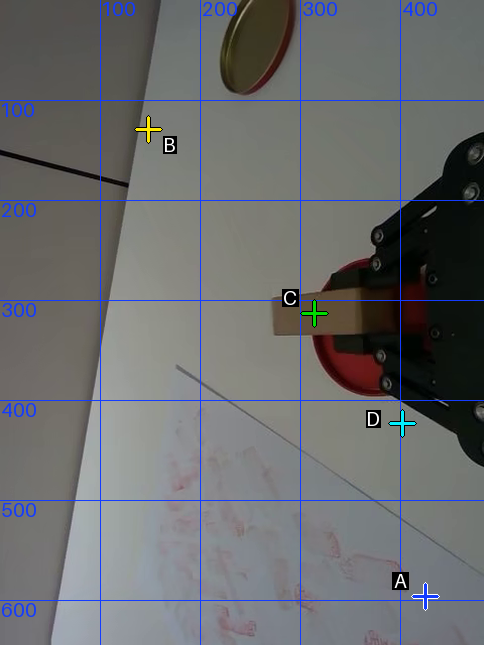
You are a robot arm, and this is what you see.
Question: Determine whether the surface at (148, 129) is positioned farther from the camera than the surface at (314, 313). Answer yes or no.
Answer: Yes

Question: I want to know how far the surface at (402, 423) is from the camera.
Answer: 17.6 cm

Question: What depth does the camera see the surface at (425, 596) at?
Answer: 16.5 cm

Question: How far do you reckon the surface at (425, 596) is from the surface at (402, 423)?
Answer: 7.1 cm

